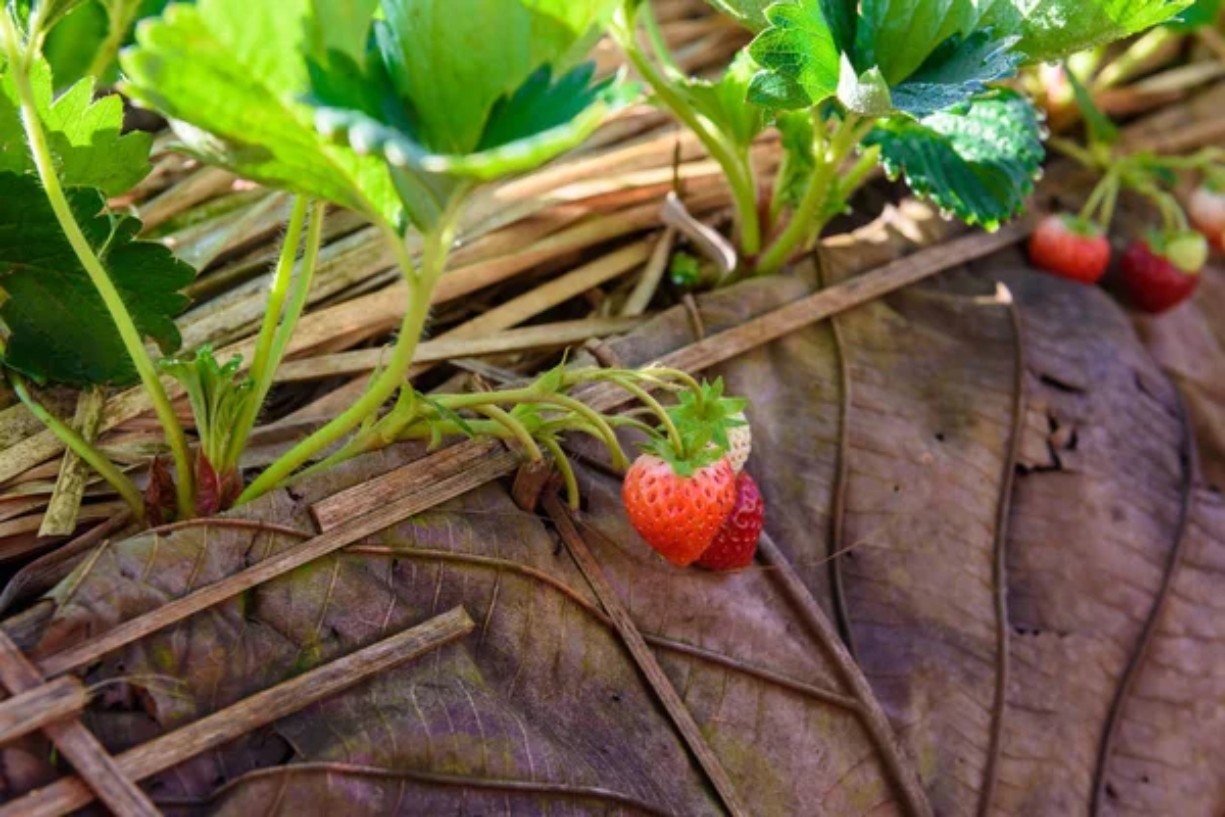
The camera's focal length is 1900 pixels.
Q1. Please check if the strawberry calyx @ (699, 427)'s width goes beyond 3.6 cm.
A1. No.

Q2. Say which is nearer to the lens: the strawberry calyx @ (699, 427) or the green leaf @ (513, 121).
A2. green leaf

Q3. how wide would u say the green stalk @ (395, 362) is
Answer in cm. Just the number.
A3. 0.4

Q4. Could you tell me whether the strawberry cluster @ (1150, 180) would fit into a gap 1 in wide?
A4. No.

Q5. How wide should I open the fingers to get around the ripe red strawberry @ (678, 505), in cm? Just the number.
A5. 2.5

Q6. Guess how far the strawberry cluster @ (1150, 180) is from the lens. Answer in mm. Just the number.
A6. 667

